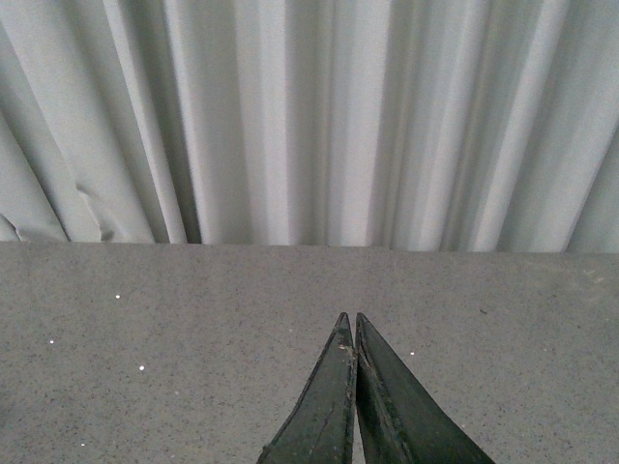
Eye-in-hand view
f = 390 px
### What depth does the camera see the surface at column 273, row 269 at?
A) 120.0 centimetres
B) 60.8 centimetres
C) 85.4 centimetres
B)

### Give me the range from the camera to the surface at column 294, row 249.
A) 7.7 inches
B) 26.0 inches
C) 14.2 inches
B)

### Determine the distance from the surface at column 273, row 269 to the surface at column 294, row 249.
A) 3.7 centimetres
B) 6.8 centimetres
B)

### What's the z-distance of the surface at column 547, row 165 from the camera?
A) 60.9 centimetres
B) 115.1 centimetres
A)

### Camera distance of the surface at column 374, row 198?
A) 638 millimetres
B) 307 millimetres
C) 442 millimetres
A)

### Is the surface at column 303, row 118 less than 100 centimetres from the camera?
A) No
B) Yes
B)

